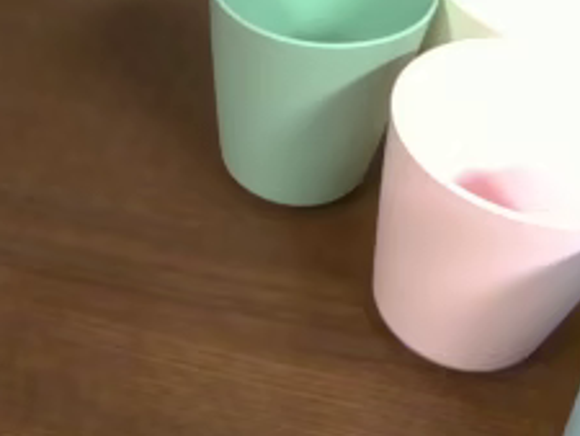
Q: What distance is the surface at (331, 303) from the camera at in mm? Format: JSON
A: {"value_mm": 292}
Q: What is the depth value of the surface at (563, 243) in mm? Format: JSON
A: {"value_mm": 218}
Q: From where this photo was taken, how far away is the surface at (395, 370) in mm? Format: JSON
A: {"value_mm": 278}
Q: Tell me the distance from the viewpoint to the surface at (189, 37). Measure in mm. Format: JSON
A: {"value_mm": 385}
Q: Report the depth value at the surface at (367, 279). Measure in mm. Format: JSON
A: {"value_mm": 301}
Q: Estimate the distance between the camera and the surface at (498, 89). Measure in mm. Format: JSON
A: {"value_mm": 266}
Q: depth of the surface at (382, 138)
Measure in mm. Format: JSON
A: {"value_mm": 338}
